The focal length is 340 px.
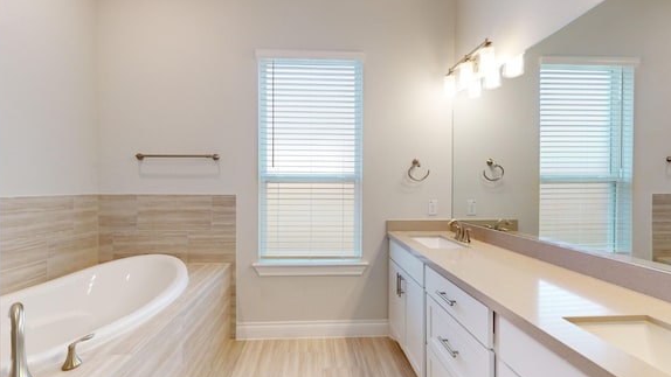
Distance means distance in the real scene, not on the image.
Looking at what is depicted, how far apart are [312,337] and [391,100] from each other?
1961 mm

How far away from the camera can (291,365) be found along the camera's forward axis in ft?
7.35

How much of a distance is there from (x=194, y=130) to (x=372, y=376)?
7.04 feet

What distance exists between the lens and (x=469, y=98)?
2527mm

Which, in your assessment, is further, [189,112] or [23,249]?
[189,112]

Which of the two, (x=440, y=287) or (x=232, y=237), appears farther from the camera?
(x=232, y=237)

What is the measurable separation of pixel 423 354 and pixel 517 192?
42.8 inches

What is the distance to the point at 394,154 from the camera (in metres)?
2.71

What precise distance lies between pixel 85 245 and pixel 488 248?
279 cm

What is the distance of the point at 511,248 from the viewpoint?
6.68ft

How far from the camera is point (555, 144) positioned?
1714 mm

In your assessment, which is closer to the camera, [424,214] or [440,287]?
[440,287]

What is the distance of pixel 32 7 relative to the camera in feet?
6.43

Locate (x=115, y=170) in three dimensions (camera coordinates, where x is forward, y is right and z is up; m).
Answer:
(2.56, -1.70, 0.13)

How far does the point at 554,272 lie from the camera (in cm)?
155

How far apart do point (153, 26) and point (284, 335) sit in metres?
2.58

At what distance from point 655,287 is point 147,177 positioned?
292 cm

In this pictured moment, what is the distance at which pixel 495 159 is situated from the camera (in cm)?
228

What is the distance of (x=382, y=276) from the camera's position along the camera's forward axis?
2.72 m

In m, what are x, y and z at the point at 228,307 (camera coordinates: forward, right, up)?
(2.57, -0.82, -0.92)

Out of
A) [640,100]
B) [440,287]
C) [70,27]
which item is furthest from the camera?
[70,27]

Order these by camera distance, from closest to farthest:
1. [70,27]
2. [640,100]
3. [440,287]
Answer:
[640,100], [440,287], [70,27]

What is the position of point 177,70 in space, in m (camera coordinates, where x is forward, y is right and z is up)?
(2.57, -1.22, 0.90)
